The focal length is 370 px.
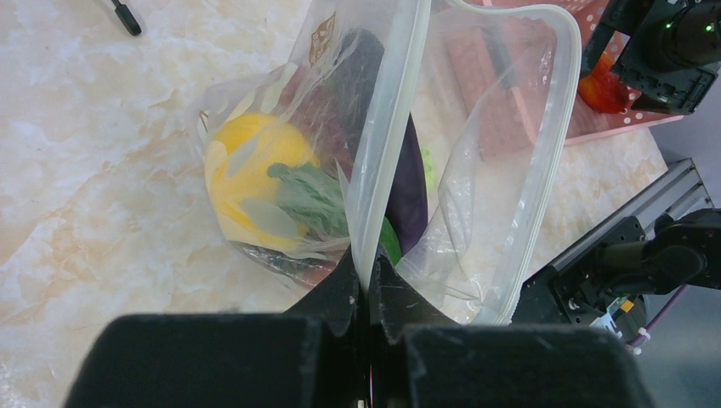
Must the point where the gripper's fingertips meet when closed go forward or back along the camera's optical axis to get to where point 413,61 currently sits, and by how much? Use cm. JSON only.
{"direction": "back", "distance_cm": 4.5}

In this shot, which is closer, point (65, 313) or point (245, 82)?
point (65, 313)

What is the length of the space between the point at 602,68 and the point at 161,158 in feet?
1.77

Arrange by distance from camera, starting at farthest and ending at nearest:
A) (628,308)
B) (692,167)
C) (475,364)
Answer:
(692,167), (628,308), (475,364)

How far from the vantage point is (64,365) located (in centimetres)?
24.5

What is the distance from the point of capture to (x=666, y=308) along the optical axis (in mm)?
503

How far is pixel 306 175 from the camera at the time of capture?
0.18 metres

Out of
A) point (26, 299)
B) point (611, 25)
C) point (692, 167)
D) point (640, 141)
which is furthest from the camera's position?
point (692, 167)

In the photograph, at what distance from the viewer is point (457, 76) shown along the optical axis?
436 millimetres

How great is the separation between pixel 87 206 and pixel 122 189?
0.081 ft

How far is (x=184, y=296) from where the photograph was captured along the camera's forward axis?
28.1 cm

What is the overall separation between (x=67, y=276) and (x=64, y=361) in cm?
5.7

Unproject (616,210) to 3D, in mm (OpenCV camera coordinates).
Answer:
(354, 9, 515)

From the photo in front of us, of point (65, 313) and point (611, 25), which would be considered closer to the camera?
point (65, 313)

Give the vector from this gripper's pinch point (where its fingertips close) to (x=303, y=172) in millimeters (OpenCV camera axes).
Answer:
(-30, -35, 29)

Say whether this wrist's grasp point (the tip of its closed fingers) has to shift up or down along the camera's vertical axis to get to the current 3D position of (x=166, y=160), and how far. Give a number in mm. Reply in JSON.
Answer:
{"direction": "up", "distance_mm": 55}

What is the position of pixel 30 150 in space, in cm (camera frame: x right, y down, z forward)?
(-24.1, -3.9, 26.0)

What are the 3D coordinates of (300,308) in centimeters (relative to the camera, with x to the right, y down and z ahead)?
(-1.5, 2.4, 8.2)

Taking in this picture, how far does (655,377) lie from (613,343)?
60.3 centimetres

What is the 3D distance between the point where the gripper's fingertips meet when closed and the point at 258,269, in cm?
18.5

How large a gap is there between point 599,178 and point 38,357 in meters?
0.62

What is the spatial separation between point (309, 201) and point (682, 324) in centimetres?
60.9

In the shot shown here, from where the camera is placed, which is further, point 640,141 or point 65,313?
point 640,141

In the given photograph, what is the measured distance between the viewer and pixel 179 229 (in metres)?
0.29

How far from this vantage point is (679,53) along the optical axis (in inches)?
13.59

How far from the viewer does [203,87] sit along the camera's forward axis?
318 mm

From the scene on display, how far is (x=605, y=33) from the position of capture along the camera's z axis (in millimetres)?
413
